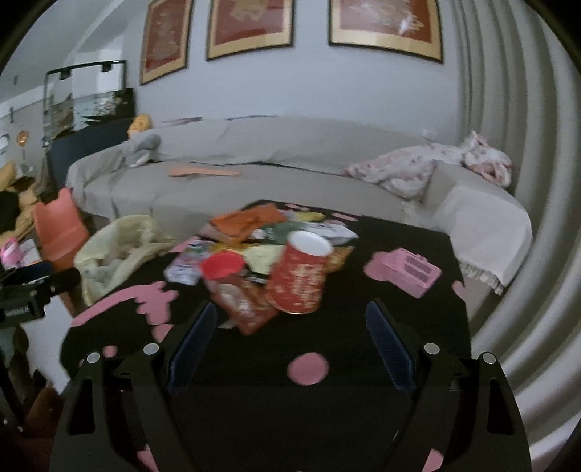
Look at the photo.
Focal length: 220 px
| the red lid near (222, 265) distance from the orange wrapper near (247, 222) | 10.9 cm. |
| the spot at (416, 173) distance from the spot at (421, 121) | 57.9 cm. |
| the pink box near (410, 272) distance from the red paper cup near (300, 276) | 18.7 cm. |
| the spot at (248, 177) distance from the spot at (468, 277) | 93.4 cm. |
| the spot at (352, 173) distance from the spot at (143, 274) | 93.9 cm. |
